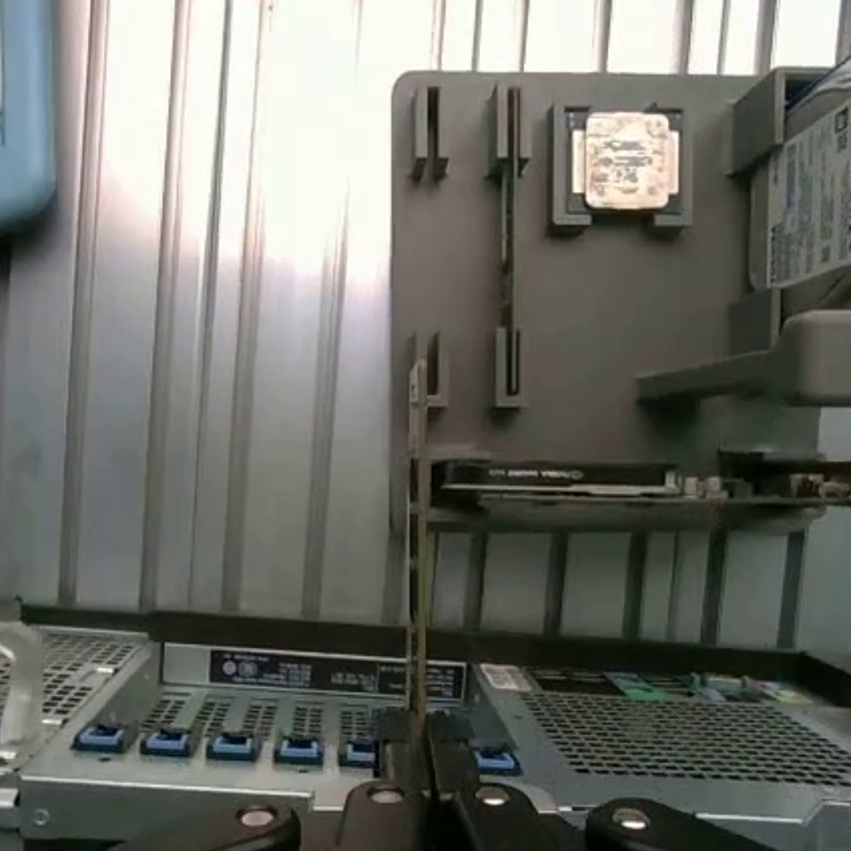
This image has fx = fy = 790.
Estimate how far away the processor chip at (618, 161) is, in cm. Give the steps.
Real size: about 4.7 cm
Edges: (575, 161), (677, 161)
Size in pixels = 677 - 575 = 102 px
Distance = focal length * real size / size in pixels = 790 * 4.7 / 102 = 36.4 cm
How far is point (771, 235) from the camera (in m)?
0.348
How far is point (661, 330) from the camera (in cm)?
37.6
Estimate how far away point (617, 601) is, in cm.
39.0
